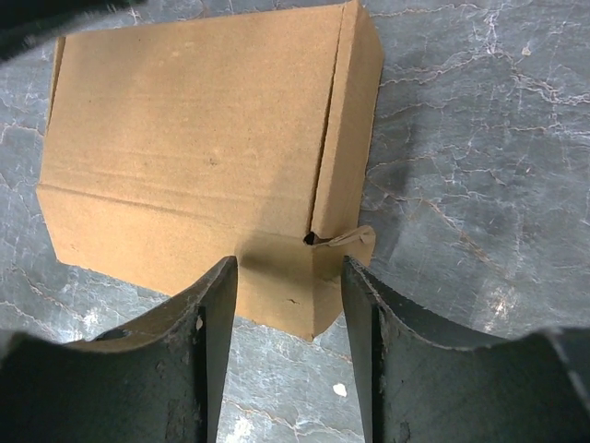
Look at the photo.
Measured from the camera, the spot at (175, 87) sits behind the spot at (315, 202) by 3.1 cm.
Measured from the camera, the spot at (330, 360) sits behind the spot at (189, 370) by 10.6 cm.
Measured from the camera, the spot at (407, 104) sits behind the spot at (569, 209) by 2.9 cm.
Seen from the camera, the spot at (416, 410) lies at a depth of 6.5 cm.
